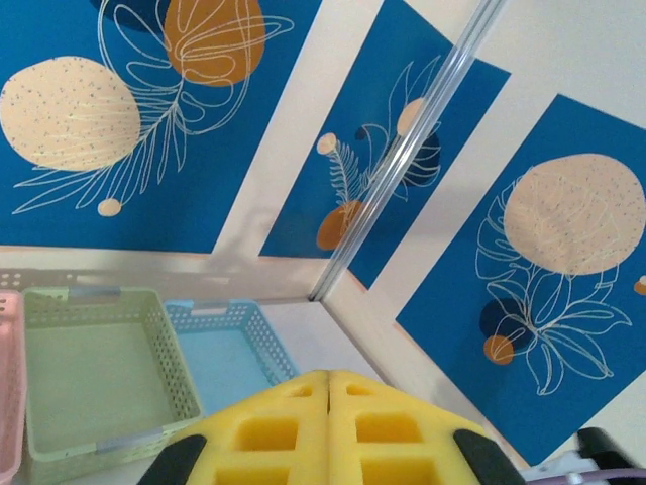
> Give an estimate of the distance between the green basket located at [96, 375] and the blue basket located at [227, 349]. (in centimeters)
25.1
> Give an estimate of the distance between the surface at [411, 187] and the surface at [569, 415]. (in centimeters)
58.6
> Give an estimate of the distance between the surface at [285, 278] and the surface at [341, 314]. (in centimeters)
20.1
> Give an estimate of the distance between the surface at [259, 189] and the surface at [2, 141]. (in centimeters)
42.6
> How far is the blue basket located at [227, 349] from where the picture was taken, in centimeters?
82.1
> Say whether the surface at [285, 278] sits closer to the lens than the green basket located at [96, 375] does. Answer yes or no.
no
